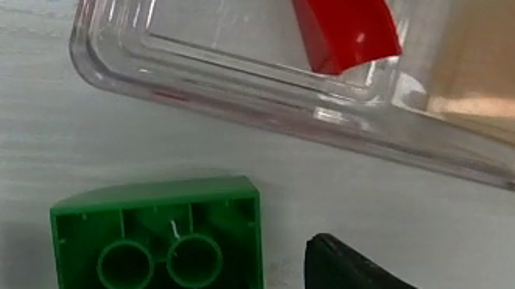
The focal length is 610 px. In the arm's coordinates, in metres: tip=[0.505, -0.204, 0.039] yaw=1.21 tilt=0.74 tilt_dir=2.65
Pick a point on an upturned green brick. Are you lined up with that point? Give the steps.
Upturned green brick: pixel (157, 255)
Going straight down, the gripper lands at: (145, 244)
Offset right in the picture ≈ 0.003 m
Offset up in the picture ≈ -0.001 m
Picture right, in the arm's axes = (cos(yaw), sin(yaw)) = (cos(1.21), sin(1.21)) = (0.353, 0.936)
Picture up, in the arm's axes = (-sin(yaw), cos(yaw)) = (-0.936, 0.353)
Move = offset right × picture right + offset up × picture up = 0.003 × (0.353, 0.936) + (-0.001) × (-0.936, 0.353) = (0.002, 0.002) m
Target = tip + move = (0.505, -0.204) + (0.002, 0.002) = (0.507, -0.202) m
Distance to move = √(0.002² + 0.002²) = 0.003 m
Lined up (within 0.02 m)? 0.003 < 0.02, so yes
